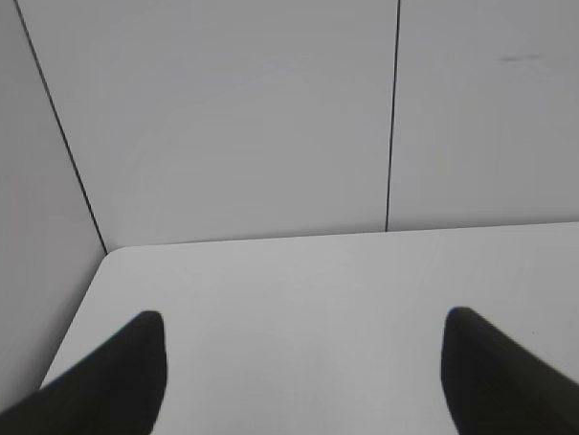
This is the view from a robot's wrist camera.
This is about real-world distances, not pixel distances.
The Euclidean distance from pixel [220, 345] to pixel [394, 236] measures 10.6 inches.
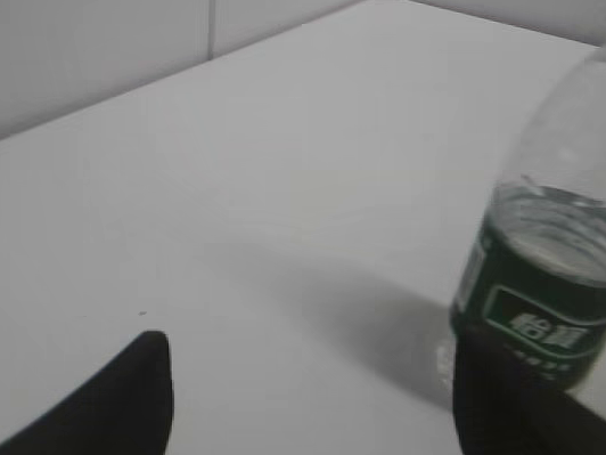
The Euclidean distance from pixel [130, 432] to pixel [122, 118] measures 15.1 inches.
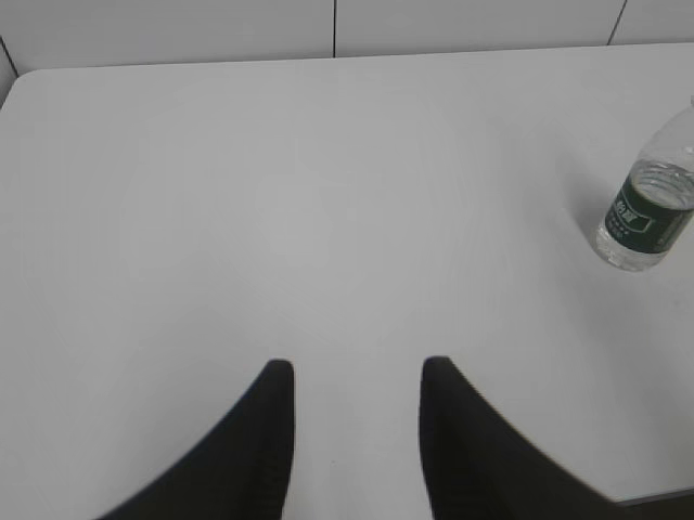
The Euclidean distance from pixel [447, 308] to pixel [664, 54] measures 19.5 inches.
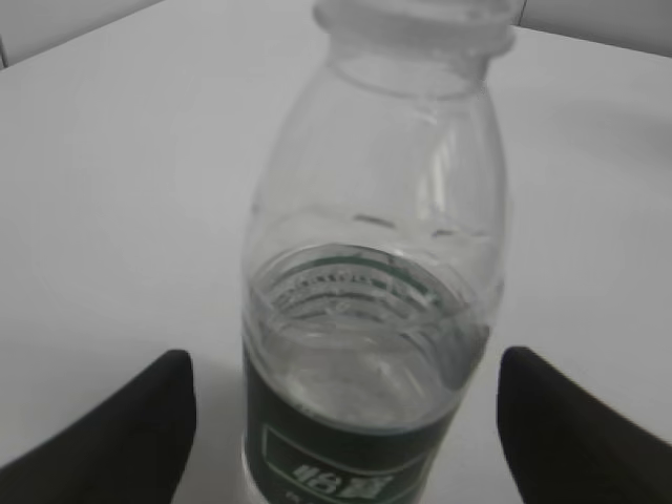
The Euclidean distance from pixel [91, 19] to pixel [588, 469] measures 19.3 inches.
